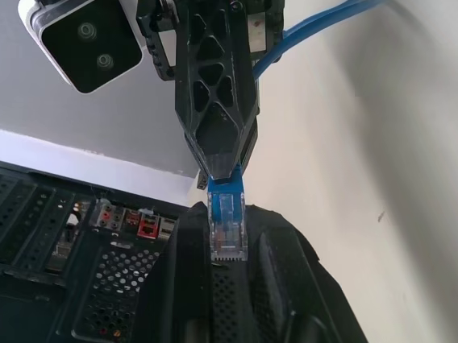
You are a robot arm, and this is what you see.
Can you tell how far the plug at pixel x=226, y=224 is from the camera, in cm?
Roughly 8.9 cm
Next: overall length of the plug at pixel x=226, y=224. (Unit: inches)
Roughly 0.9 in
